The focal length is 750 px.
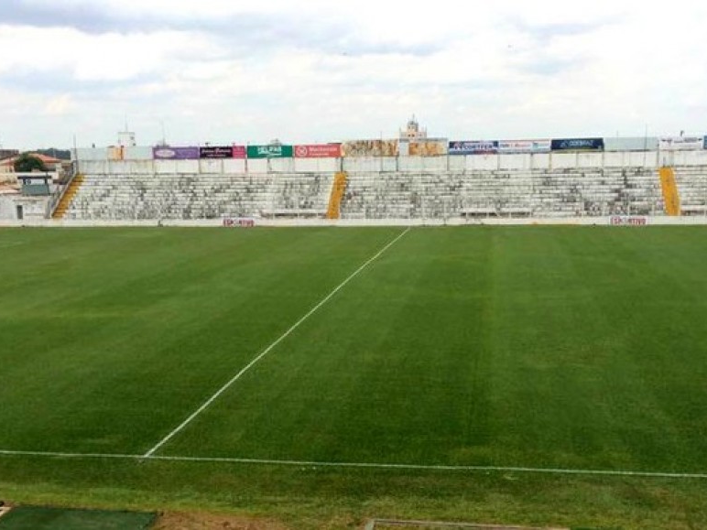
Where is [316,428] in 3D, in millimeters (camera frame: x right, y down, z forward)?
(-604, 2679, 12235)

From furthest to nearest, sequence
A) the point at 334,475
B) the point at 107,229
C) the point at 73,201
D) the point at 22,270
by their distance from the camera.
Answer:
the point at 73,201 > the point at 107,229 > the point at 22,270 > the point at 334,475

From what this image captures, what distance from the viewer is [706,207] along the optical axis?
49.2 m

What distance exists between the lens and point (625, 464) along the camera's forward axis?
10488 mm

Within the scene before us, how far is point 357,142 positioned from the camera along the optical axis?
5964 cm

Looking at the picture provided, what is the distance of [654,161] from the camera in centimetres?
5524

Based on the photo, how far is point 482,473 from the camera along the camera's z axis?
10.4m

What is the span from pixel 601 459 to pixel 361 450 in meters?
3.52

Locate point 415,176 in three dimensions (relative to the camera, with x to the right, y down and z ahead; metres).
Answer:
(4.83, -6.93, 58.16)

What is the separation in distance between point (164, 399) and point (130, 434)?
5.29ft

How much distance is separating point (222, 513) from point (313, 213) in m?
45.6

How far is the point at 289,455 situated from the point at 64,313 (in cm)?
1268

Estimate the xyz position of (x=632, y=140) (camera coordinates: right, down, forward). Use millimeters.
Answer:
(21156, -9452, 56063)

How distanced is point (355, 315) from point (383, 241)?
1881 cm

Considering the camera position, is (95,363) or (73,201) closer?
(95,363)

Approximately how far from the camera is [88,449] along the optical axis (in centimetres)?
1173

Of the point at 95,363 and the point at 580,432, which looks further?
the point at 95,363

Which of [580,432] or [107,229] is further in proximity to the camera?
[107,229]

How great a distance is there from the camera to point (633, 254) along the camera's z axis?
3081cm

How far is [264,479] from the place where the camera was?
34.4 feet

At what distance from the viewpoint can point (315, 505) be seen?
9324mm

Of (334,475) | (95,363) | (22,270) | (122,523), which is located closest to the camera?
(122,523)

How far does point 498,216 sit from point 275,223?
15.4 meters
